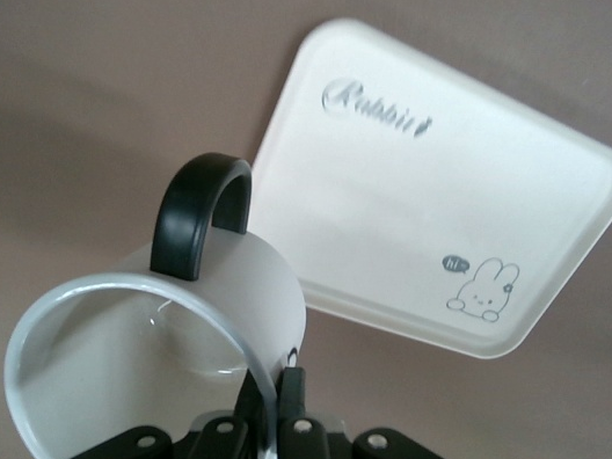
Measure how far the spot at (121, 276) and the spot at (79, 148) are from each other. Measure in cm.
23.8 cm
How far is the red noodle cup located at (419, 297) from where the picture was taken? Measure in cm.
no red noodle cup in view
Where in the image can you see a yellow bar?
not in frame
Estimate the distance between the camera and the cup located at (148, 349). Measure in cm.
20.3 cm
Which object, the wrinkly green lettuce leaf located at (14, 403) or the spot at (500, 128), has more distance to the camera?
not found
